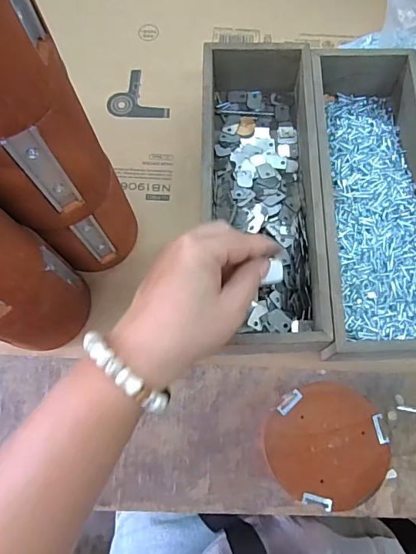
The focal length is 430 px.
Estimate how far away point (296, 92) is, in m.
0.360
